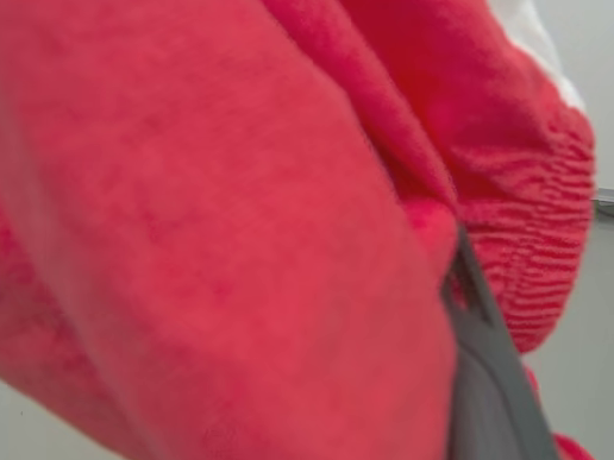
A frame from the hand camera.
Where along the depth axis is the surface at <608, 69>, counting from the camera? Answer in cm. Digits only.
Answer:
59.4
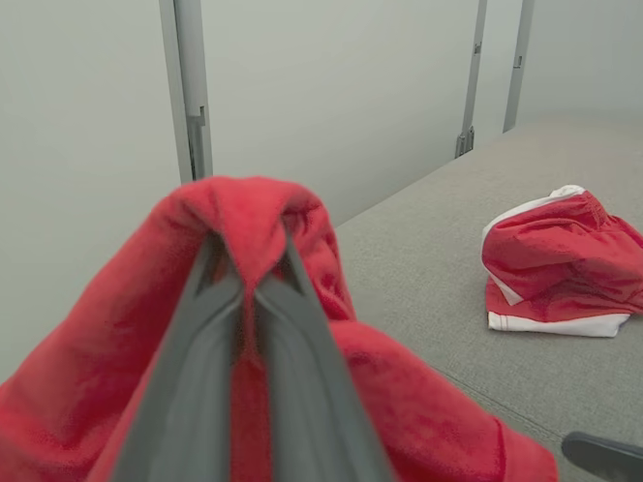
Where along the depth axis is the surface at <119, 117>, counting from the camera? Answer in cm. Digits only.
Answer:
63.4
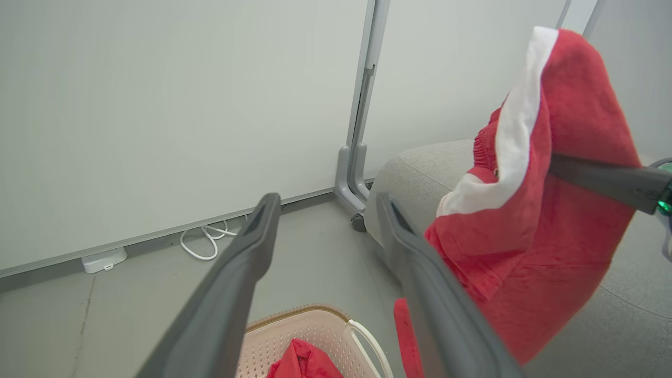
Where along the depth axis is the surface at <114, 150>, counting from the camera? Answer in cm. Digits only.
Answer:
52.4
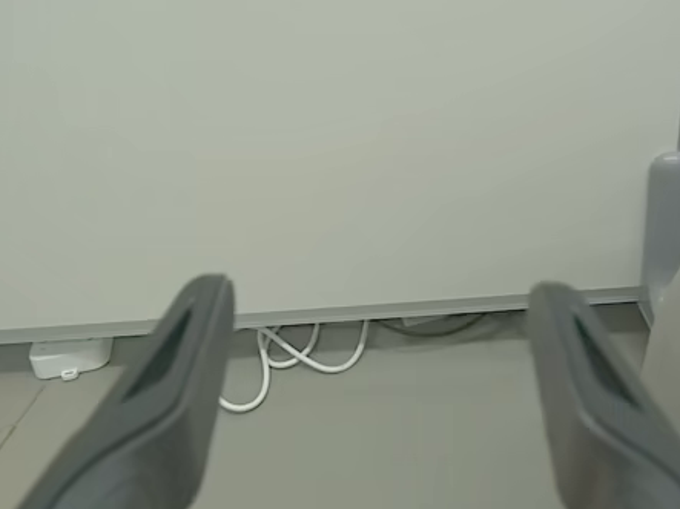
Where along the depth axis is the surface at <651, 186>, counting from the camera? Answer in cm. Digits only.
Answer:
74.6
